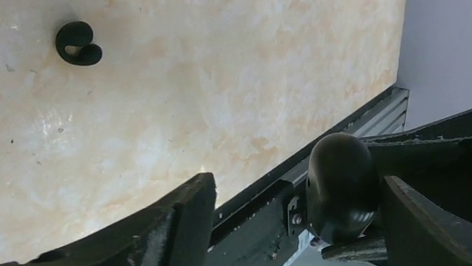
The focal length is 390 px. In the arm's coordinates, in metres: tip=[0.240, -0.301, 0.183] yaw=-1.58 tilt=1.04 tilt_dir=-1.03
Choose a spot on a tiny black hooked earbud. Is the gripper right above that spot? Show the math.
Tiny black hooked earbud: pixel (74, 34)
Where the gripper would land: (65, 102)
Gap right in the picture ≈ 0.009 m
Gap up in the picture ≈ 0.040 m
Picture right, in the arm's axes = (cos(yaw), sin(yaw)) = (cos(-1.58), sin(-1.58)) = (-0.009, -1.000)
Picture up, in the arm's axes = (-sin(yaw), cos(yaw)) = (1.000, -0.009)
Move = gap right × picture right + gap up × picture up = 0.009 × (-0.009, -1.000) + 0.040 × (1.000, -0.009) = (0.040, -0.009) m
New position = tip + move = (0.240, -0.301) + (0.040, -0.009) = (0.280, -0.310) m
Length of the move = √(0.040² + (-0.009)²) = 0.041 m
Lined up (within 0.02 m)? 0.041 ≥ 0.02, so no
